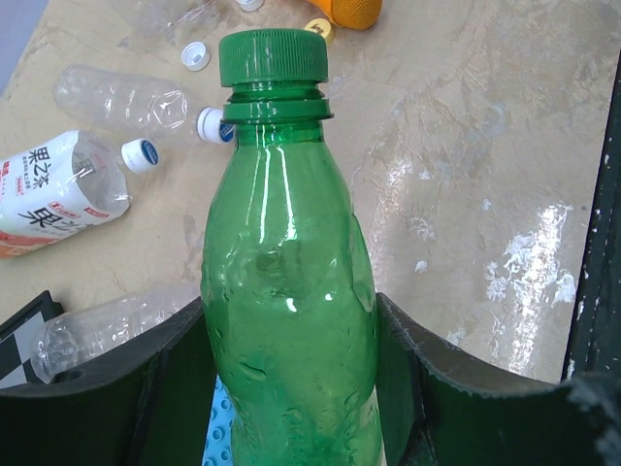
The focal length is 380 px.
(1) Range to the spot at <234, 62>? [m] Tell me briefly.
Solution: Close to 0.094 meters.
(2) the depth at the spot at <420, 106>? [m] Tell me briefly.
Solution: The depth is 0.333 meters.
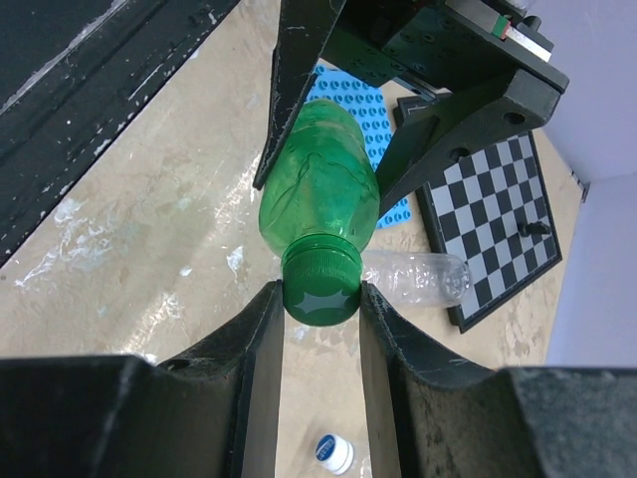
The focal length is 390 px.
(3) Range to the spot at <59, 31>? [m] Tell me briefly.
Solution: Close to 0.295 meters.
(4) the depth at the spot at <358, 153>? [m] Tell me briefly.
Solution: The depth is 0.195 meters.
